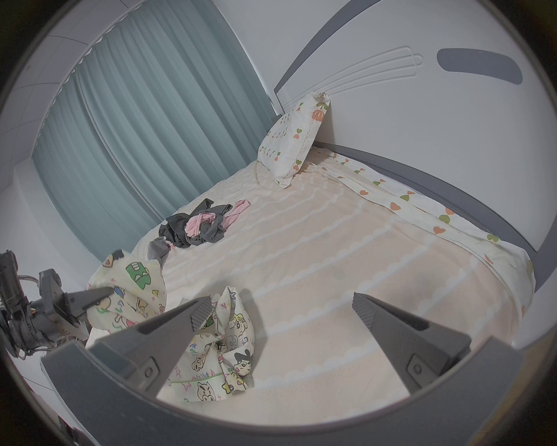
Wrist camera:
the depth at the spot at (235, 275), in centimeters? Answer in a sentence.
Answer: The spot at (235, 275) is at a depth of 33.3cm.
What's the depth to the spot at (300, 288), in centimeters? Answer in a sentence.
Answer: From the lens, the spot at (300, 288) is about 24.6cm away.
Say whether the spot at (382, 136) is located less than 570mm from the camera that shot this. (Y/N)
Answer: Y
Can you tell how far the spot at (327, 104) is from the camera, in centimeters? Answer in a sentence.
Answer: The spot at (327, 104) lies at roughly 45.8cm from the camera.
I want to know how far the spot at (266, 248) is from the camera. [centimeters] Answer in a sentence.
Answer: The spot at (266, 248) is at a depth of 36.1cm.
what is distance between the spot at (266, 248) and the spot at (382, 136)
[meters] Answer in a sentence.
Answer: The 3D distance between the spot at (266, 248) and the spot at (382, 136) comes to 0.440m.
